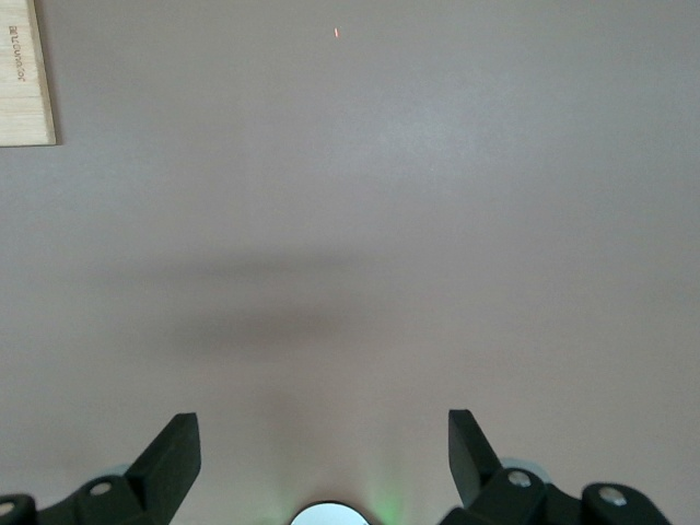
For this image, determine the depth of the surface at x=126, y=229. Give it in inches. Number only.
25.1
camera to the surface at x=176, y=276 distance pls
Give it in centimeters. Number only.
64.9
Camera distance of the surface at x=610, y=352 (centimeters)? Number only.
65.5
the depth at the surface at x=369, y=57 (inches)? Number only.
22.9
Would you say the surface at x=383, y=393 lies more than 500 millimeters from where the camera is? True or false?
true
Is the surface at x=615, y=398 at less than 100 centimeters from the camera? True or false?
true
